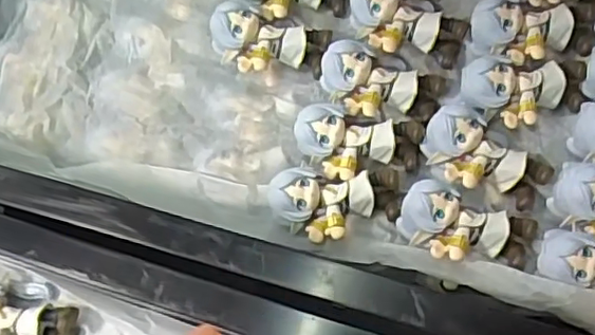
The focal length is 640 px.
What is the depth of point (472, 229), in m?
0.296
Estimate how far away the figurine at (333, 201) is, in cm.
31.5
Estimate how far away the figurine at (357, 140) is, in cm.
32.2
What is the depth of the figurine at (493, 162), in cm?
31.5
